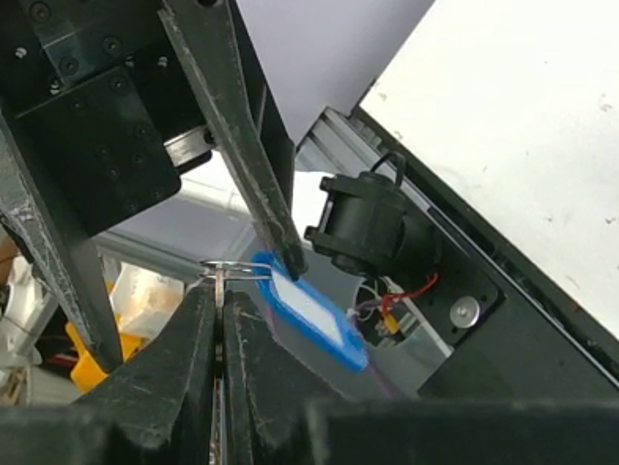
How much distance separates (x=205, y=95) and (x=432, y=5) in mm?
669

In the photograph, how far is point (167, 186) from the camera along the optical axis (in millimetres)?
213

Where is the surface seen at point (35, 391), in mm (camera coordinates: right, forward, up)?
(-1155, 2502, -674)

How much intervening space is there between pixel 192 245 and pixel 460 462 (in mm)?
854

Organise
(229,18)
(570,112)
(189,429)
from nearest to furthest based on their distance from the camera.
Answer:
(189,429) < (229,18) < (570,112)

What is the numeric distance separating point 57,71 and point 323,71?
2.193 ft

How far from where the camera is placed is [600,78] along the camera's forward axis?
57.5 centimetres

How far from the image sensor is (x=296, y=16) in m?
0.768

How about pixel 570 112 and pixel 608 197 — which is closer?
pixel 608 197

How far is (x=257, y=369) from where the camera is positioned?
9.3cm

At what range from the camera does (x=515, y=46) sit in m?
0.653

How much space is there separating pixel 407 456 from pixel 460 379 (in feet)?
1.871

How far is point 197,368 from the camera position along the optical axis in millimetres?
94

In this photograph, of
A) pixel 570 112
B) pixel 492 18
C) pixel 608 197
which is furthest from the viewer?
pixel 492 18

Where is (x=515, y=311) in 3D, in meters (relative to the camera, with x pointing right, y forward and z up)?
(0.176, 0.559, -0.068)

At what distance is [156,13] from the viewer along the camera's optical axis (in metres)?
0.189

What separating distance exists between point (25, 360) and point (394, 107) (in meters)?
1.220

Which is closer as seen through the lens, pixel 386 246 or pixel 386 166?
pixel 386 246

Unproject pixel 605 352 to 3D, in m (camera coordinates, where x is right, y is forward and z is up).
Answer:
(0.222, 0.498, -0.090)

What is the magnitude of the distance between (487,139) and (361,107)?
20.4cm

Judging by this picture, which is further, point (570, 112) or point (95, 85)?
point (570, 112)

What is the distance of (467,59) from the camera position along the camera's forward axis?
0.695m

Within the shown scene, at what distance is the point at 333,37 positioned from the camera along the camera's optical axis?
80.5cm
